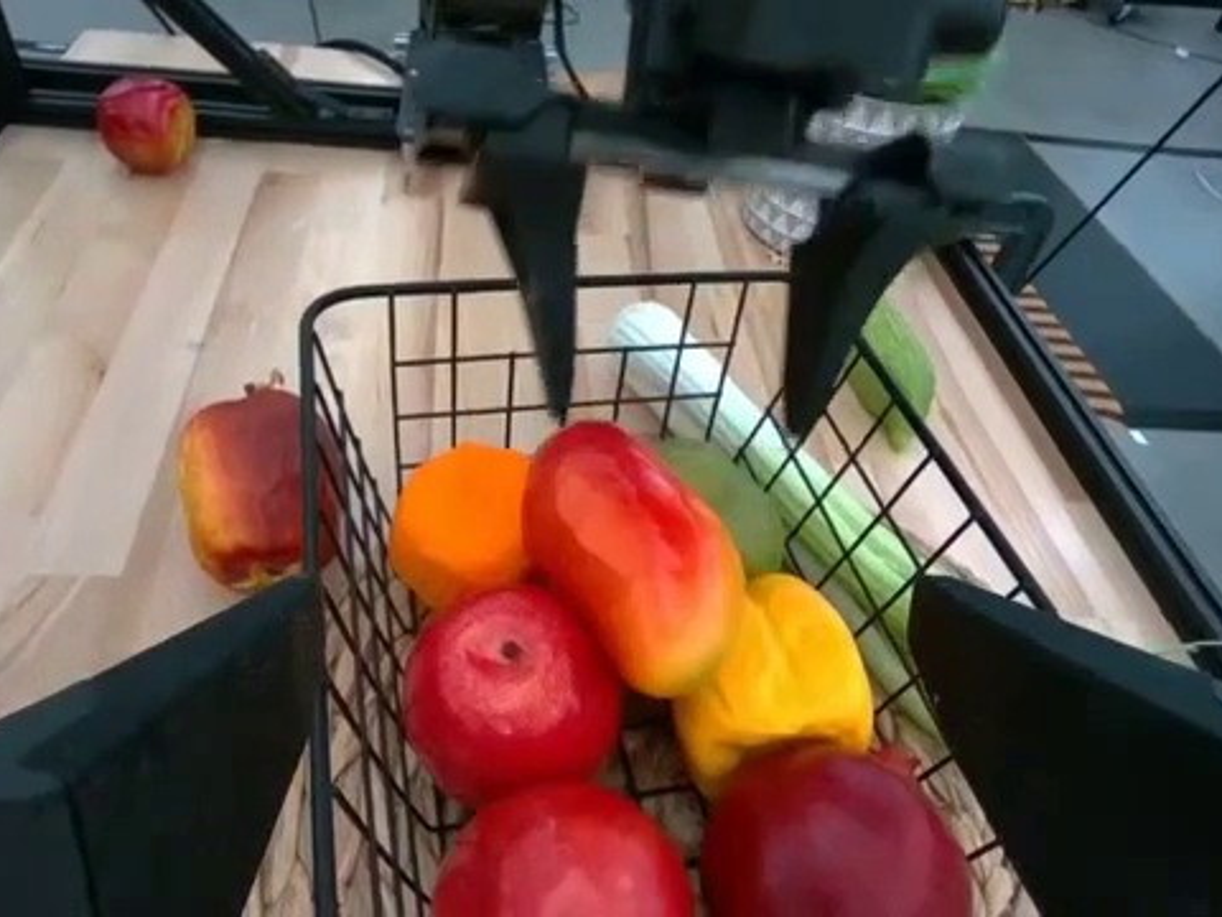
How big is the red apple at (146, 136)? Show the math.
Real size: about 6.4 cm
Edges: (146, 77), (146, 171)
Size in the image = 171 - 77 = 94 px
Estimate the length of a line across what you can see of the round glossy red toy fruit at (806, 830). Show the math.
Real size: about 7.4 cm
Edges: (706, 830), (948, 830)
Size in the image = 948 - 706 = 242 px
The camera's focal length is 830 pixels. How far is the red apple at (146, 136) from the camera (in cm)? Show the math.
Distance = focal length * real size / size in the image = 830 * 6.4 / 94 = 56.5 cm
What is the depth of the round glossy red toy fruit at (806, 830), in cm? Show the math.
Distance = focal length * real size / size in the image = 830 * 7.4 / 242 = 25.4 cm
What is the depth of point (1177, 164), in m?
3.020
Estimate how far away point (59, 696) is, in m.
0.070
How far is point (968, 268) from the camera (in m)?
0.612
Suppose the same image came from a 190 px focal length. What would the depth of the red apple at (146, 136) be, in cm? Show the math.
Distance = focal length * real size / size in the image = 190 * 6.4 / 94 = 12.9 cm
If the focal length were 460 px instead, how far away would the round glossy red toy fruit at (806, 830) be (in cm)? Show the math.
Distance = focal length * real size / size in the image = 460 * 7.4 / 242 = 14.1 cm
